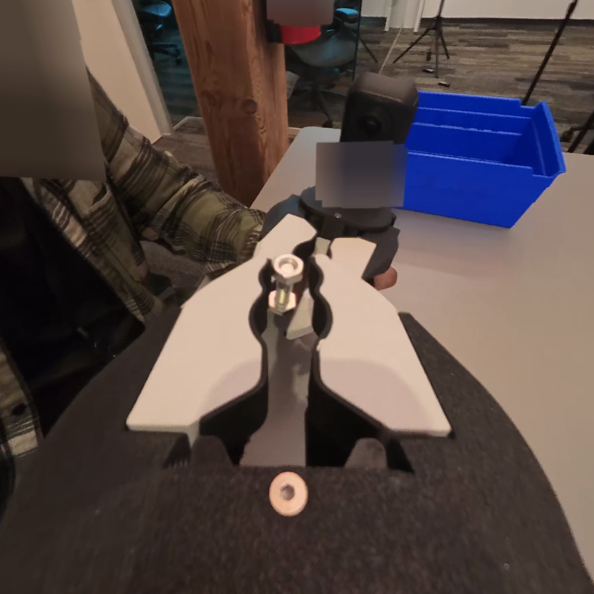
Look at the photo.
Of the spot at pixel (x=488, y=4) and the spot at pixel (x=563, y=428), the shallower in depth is the spot at pixel (x=563, y=428).
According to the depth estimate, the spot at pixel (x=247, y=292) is 102 mm from the camera.
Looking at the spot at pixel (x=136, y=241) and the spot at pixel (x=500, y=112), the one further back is the spot at pixel (x=500, y=112).
